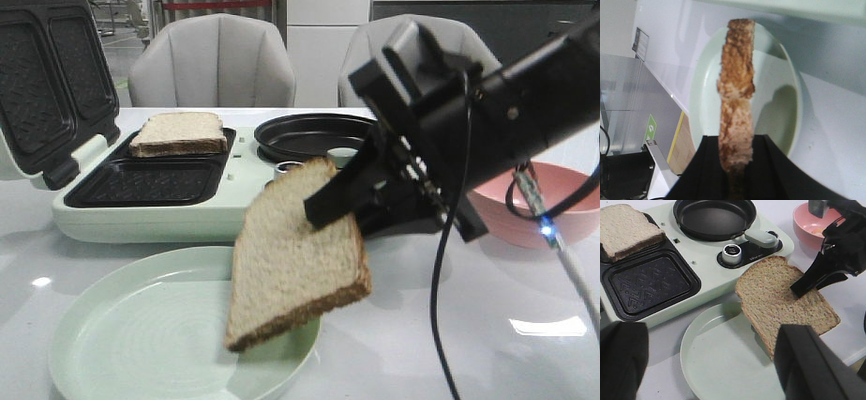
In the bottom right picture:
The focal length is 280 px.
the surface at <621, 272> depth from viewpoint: 453 mm
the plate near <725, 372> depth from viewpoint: 415 mm
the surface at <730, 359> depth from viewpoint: 428 mm
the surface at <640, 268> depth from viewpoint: 464 mm
